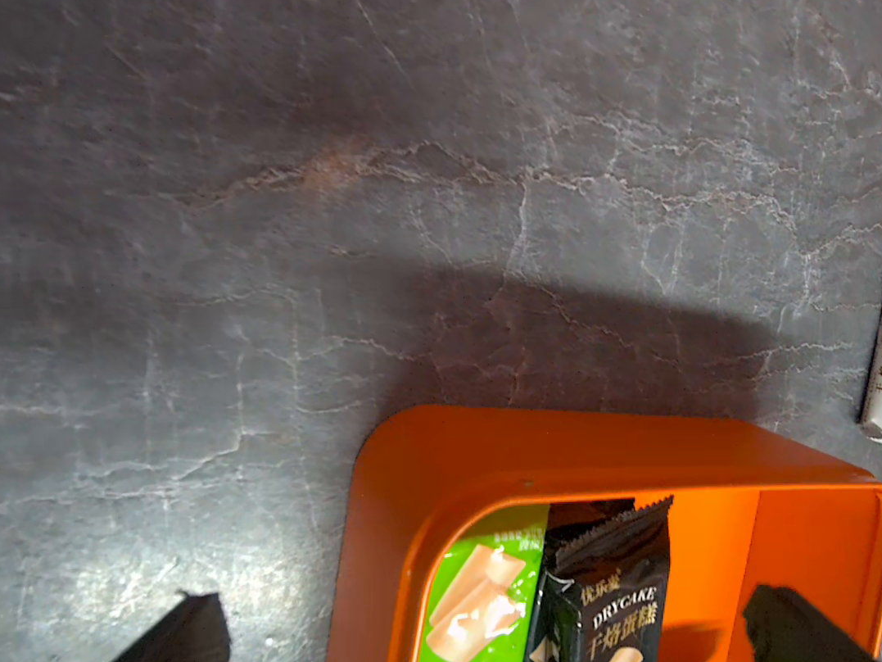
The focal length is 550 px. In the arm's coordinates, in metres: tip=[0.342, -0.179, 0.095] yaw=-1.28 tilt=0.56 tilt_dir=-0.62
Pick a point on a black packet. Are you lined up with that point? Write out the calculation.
Black packet: at (606, 581)
Going straight down, the gripper lands at: (425, 528)
Gap right in the image: about 0.062 m
Gap up in the image: about -0.037 m
Image right, in the arm's axes = (cos(yaw), sin(yaw)) = (cos(-1.28), sin(-1.28)) = (0.287, -0.958)
Image up, in the arm's axes = (-sin(yaw), cos(yaw)) = (0.958, 0.287)
Move = gap right * image right + gap up * image up = 0.062 * (0.287, -0.958) + (-0.037) * (0.958, 0.287) = (-0.018, -0.070) m
Goal = tip + move = (0.342, -0.179) + (-0.018, -0.070) = (0.324, -0.249) m
Length of the move = sqrt((-0.018)^2 + (-0.070)^2) = 0.072 m
Lined up (within 0.02 m)? 0.072 >= 0.02, so no
